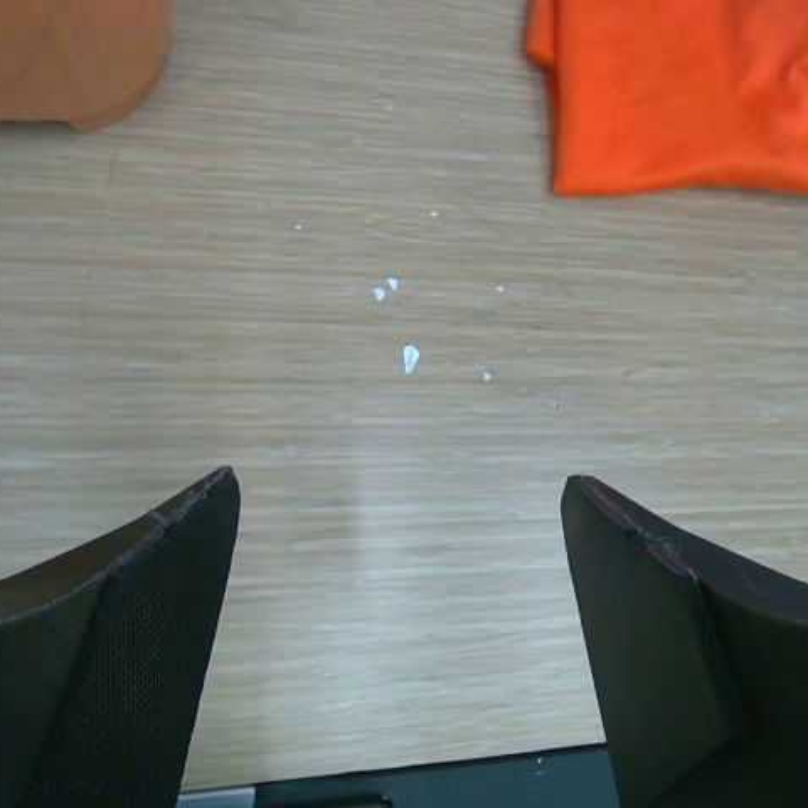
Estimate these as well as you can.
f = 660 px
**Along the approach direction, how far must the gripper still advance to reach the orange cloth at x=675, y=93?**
about 33.8 cm

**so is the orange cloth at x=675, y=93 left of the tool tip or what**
no

